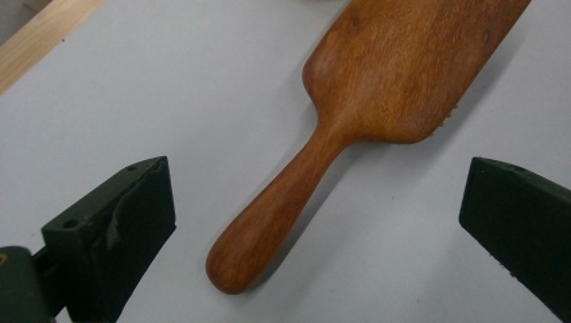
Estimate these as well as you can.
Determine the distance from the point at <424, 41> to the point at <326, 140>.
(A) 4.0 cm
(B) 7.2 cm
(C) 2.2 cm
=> B
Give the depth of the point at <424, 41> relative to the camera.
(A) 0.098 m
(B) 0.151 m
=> B
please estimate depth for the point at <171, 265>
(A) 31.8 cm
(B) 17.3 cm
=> B
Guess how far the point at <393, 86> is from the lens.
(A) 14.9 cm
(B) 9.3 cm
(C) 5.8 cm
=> A
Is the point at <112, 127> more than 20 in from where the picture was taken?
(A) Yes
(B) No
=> B
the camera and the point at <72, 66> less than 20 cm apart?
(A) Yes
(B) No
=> B
